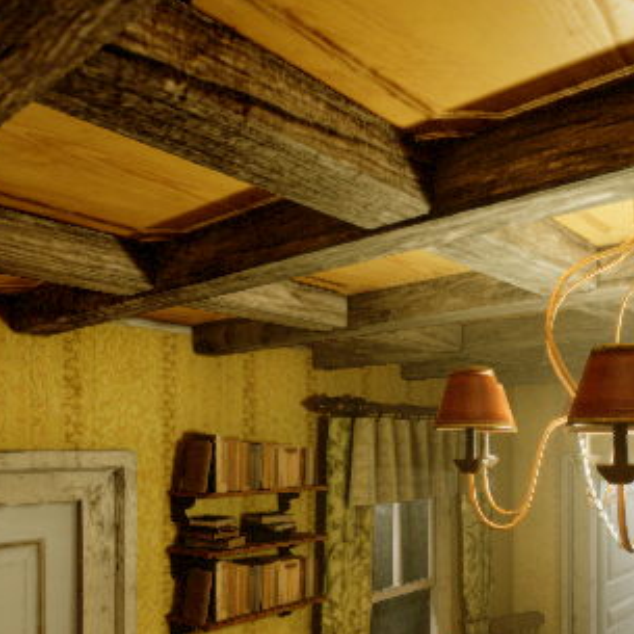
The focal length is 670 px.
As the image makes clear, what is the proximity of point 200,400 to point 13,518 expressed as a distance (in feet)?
3.24

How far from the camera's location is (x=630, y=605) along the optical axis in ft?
17.6

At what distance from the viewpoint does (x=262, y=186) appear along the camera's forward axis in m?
1.14

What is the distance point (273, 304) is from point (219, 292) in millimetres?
368

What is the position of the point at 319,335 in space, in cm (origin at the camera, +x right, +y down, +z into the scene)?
(0, 9, 257)

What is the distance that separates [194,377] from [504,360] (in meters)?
1.59

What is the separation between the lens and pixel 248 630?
9.93 ft

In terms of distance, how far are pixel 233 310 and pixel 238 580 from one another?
1.30 m

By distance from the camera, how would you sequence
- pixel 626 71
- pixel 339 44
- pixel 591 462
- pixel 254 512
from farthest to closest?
pixel 254 512 → pixel 591 462 → pixel 626 71 → pixel 339 44

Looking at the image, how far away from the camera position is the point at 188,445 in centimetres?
281

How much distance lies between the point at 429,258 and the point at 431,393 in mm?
2655

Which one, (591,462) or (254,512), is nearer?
(591,462)

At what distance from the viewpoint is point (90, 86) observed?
2.73 feet

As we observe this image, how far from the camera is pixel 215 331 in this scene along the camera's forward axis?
116 inches

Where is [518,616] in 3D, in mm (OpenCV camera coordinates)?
(1497, 2245, 4737)

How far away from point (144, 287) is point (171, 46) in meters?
1.04

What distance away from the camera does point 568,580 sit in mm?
4891

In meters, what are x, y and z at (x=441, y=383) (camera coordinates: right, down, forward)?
(0.85, 0.50, 4.66)

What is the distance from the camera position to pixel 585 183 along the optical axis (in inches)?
44.9

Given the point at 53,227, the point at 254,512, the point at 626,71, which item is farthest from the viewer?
the point at 254,512

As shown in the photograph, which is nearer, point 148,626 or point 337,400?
point 148,626

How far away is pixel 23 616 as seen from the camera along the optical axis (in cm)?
227

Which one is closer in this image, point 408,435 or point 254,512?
point 254,512
